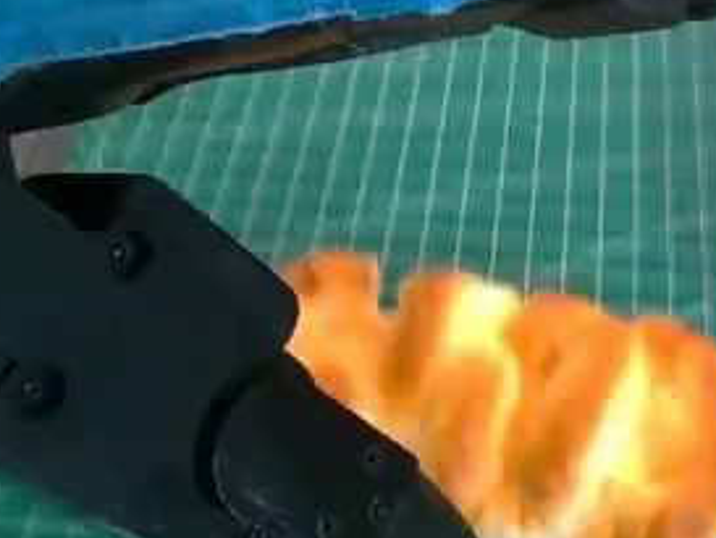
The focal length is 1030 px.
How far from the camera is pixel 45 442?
83 mm

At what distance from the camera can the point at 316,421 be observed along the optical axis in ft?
0.33

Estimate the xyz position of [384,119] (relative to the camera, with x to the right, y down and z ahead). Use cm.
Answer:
(0.8, -4.5, 30.9)

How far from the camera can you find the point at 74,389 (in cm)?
8.4

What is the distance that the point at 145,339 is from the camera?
8.8cm

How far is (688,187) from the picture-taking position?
0.936 ft

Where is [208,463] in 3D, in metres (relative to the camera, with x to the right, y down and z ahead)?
(-0.012, 0.016, 0.093)

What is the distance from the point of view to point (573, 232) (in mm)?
281

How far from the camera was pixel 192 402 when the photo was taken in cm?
9.2

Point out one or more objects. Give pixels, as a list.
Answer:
- loaf (533, 413)

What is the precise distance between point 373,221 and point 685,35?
0.12 meters

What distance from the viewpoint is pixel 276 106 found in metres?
0.32

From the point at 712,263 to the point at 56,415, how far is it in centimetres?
22.2
